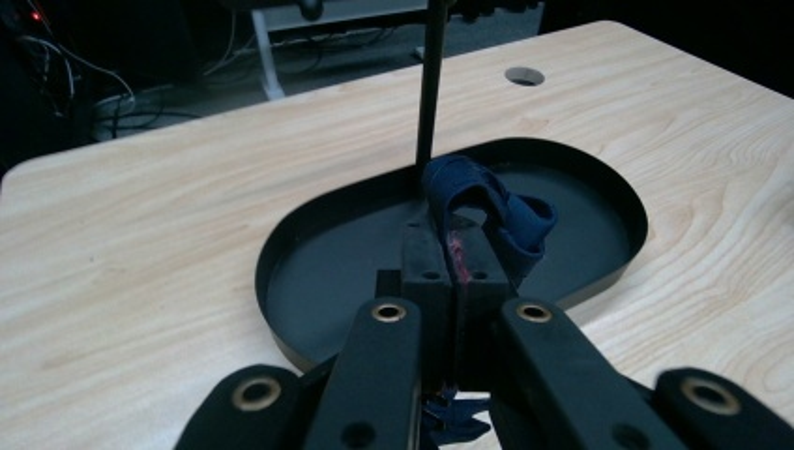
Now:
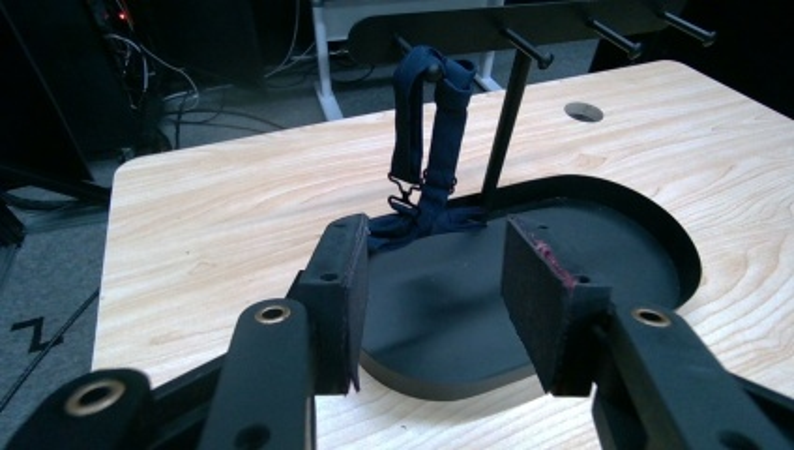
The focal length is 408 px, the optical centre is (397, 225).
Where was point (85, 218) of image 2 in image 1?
hidden
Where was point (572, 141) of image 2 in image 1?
[513, 106]
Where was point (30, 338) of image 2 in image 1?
out of view
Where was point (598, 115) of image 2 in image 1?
[539, 78]
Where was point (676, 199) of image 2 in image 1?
[622, 155]
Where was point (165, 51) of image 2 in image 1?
[92, 52]
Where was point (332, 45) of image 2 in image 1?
[275, 36]
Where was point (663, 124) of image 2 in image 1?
[604, 83]
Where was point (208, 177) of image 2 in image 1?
[117, 174]
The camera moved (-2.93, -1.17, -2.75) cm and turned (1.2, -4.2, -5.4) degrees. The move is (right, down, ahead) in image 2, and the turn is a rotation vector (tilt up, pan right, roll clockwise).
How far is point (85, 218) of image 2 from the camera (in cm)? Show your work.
Same point in image 1: hidden, so can't triangulate
Depth by eye ≈ 118.1 cm
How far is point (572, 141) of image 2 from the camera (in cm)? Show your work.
Same point in image 1: (513, 106)
Lens distortion: small
Corrected for the turn = (513, 106) rotated by (-1.2, 4.2, 5.4) degrees = (556, 125)
Disparity in x = 556 − 572 = -16 px
Pixels from centre = 556 − 397 = 159 px
Depth = (focal length × move right − pixels from centre × move ahead) / disparity = (408 × (-2.93) − 159 × (-2.75)) / (-16) = (-1195.44 − (-437.25)) / (-16) = -758.19 / (-16) = 47.4 cm
